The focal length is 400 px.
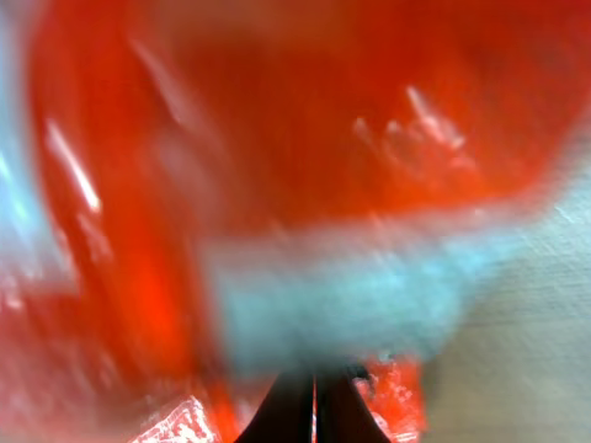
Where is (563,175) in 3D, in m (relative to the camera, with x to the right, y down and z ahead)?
(0.055, -0.010, 0.079)

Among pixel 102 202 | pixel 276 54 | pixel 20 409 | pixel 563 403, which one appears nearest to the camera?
pixel 276 54

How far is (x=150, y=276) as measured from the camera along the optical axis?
0.364 ft

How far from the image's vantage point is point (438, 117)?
79mm

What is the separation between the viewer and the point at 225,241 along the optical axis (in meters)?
0.101

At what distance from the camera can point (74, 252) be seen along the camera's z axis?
11.0cm

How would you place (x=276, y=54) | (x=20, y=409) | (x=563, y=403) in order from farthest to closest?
1. (x=20, y=409)
2. (x=563, y=403)
3. (x=276, y=54)

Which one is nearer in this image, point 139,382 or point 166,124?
point 166,124

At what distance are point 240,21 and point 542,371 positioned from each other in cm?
12.3

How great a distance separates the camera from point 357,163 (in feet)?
0.283

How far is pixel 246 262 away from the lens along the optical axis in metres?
0.103

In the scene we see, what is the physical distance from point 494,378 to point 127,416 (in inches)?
4.85

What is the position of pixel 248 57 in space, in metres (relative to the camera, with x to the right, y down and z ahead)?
(-0.009, -0.032, 0.077)

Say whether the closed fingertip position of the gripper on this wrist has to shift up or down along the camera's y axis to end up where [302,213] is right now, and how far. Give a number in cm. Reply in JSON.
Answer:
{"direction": "up", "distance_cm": 3.6}

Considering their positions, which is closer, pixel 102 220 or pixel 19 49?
pixel 19 49

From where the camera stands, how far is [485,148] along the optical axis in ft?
0.263

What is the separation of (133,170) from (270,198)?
0.033 m

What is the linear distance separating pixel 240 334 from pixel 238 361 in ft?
0.037

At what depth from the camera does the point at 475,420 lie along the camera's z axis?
5.13 inches

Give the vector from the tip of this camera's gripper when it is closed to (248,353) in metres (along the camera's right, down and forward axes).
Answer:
(-0.018, 0.005, 0.025)

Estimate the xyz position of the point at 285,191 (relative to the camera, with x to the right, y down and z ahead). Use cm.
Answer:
(-0.2, -0.7, 9.2)

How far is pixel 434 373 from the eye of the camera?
11.7 cm

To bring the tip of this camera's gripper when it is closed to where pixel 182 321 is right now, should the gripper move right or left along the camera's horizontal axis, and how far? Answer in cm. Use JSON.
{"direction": "left", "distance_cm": 3.7}

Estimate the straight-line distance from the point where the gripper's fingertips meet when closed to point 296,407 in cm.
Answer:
3.0

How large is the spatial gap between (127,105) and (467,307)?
0.309ft

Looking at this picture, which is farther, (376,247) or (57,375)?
(57,375)
